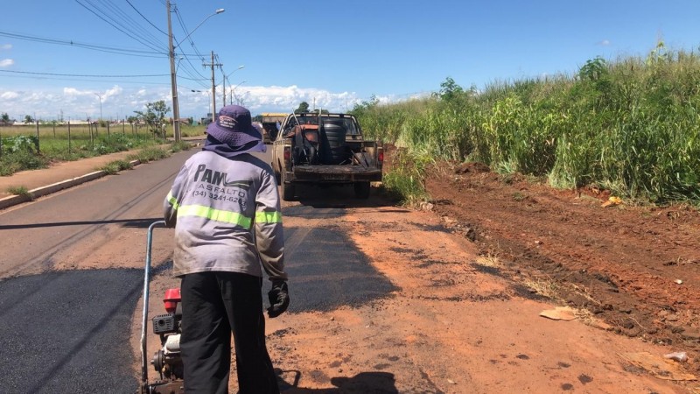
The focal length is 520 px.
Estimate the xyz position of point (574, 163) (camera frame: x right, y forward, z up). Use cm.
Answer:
(458, 1052, 69)

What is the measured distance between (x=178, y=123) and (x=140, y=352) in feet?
104

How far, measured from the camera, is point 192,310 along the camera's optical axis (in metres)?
2.65

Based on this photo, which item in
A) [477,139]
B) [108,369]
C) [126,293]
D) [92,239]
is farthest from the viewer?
[477,139]

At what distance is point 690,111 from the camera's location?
9.02 metres

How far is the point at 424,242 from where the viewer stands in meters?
7.45

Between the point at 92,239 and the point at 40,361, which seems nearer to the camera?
the point at 40,361

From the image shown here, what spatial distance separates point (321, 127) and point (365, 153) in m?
1.16

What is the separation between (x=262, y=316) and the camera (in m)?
2.78

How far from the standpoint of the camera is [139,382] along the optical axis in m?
3.62

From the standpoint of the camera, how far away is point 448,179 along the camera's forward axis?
1354 cm

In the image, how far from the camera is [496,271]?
6105 millimetres

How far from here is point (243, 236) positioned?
2697mm

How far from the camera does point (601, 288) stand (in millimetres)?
5465

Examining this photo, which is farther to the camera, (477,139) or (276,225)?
(477,139)

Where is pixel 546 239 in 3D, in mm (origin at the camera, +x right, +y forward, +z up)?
(2875, 7539, -621)

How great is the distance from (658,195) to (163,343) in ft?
28.1

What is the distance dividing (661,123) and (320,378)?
8.22 m

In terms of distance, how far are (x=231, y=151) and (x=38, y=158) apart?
17.9 metres

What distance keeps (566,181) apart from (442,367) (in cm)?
825

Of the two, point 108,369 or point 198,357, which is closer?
point 198,357

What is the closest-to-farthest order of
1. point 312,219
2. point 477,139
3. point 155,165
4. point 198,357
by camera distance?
1. point 198,357
2. point 312,219
3. point 477,139
4. point 155,165

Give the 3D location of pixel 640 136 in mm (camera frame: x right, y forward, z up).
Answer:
(5067, 9000, 1062)
